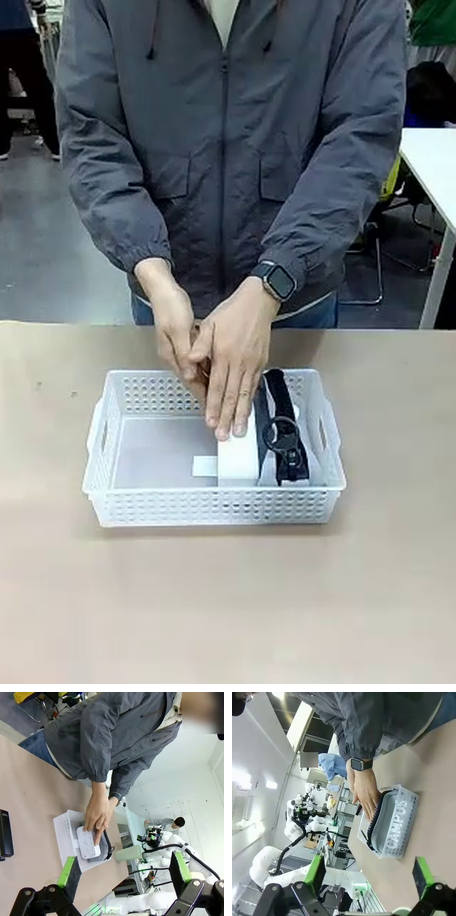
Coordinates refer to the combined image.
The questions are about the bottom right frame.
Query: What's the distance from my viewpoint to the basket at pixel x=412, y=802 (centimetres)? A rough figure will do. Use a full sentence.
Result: The camera sees the basket at pixel x=412, y=802 at a depth of 45 cm.
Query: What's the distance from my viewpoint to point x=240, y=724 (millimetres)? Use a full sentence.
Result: The estimated depth of point x=240, y=724 from the camera is 2005 mm.
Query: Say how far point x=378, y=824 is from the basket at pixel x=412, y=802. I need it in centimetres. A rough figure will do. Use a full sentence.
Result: distance from point x=378, y=824 to the basket at pixel x=412, y=802 is roughly 12 cm
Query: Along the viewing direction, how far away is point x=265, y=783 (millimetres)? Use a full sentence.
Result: The camera is separated from point x=265, y=783 by 3907 mm.
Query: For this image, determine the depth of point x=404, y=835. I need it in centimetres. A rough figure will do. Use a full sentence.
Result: The distance between the lens and point x=404, y=835 is 45 cm.
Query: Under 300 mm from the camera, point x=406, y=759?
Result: No.
